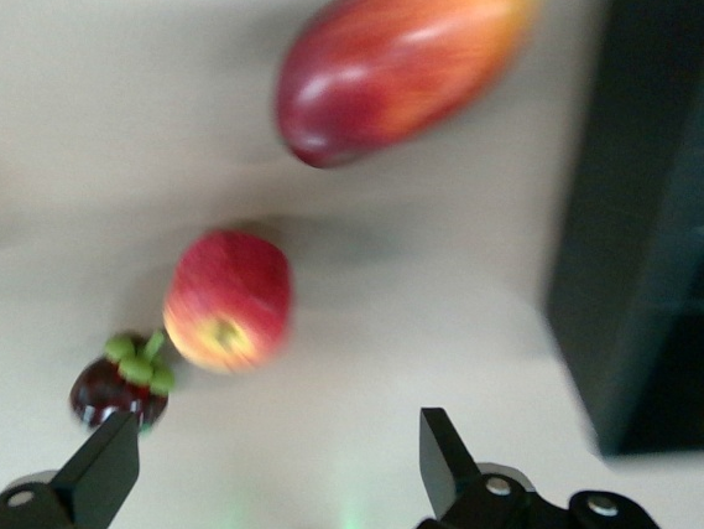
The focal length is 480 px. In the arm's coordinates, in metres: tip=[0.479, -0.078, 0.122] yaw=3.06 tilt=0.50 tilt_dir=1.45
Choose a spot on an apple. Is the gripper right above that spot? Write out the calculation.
Apple: at (230, 299)
Going straight down, the gripper lands at: (296, 209)
Gap right in the picture ~ -0.030 m
Gap up in the picture ~ -0.011 m
Picture right, in the arm's axes = (cos(yaw), sin(yaw)) = (cos(3.06), sin(3.06)) = (-0.997, 0.082)
Picture up, in the arm's axes = (-sin(yaw), cos(yaw)) = (-0.082, -0.997)
Move = gap right * picture right + gap up * picture up = -0.030 * (-0.997, 0.082) + (-0.011) * (-0.082, -0.997) = (0.031, 0.009) m
Goal = tip + move = (0.479, -0.078) + (0.031, 0.009) = (0.510, -0.069) m
Length of the move = sqrt(0.031**2 + 0.009**2) = 0.032 m
Lined up (within 0.02 m)? 0.032 >= 0.02, so no
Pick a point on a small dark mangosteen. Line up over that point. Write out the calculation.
Small dark mangosteen: at (124, 387)
Going straight down, the gripper lands at: (296, 209)
Gap right in the picture ~ -0.113 m
Gap up in the picture ~ -0.104 m
Picture right, in the arm's axes = (cos(yaw), sin(yaw)) = (cos(3.06), sin(3.06)) = (-0.997, 0.082)
Picture up, in the arm's axes = (-sin(yaw), cos(yaw)) = (-0.082, -0.997)
Move = gap right * picture right + gap up * picture up = -0.113 * (-0.997, 0.082) + (-0.104) * (-0.082, -0.997) = (0.121, 0.094) m
Goal = tip + move = (0.479, -0.078) + (0.121, 0.094) = (0.600, 0.016) m
Length of the move = sqrt(0.121**2 + 0.094**2) = 0.153 m
Lined up to begin with (within 0.02 m)? 0.153 >= 0.02, so no
